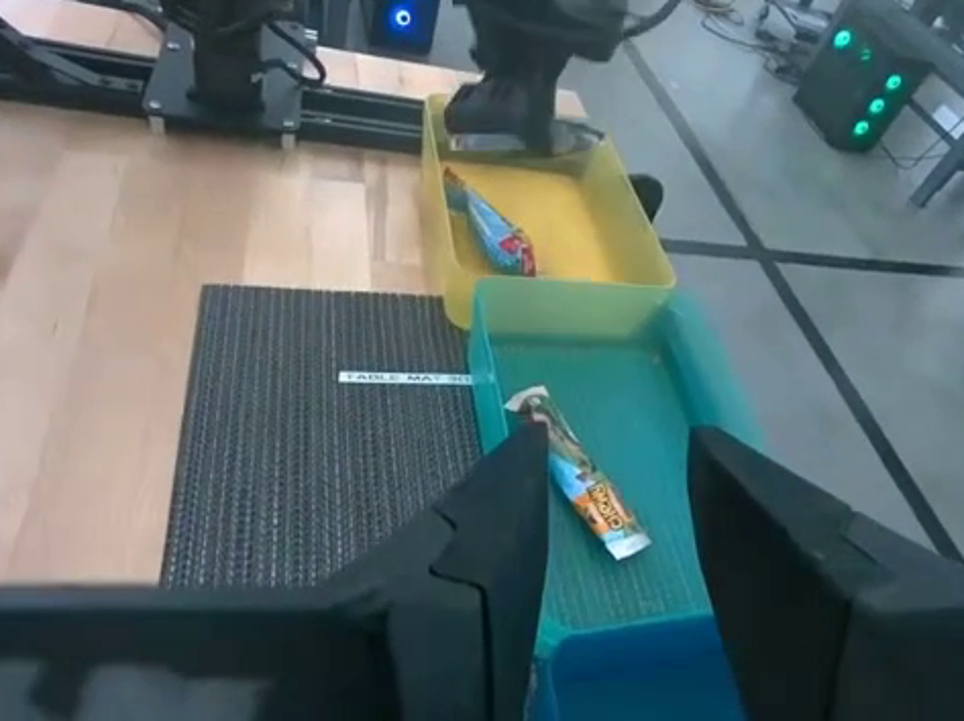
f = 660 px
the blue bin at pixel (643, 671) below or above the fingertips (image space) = below
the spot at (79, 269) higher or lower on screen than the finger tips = higher
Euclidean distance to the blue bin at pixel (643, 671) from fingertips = 12.6 inches
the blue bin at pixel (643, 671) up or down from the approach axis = down
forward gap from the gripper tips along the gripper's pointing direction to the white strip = 13.4 inches
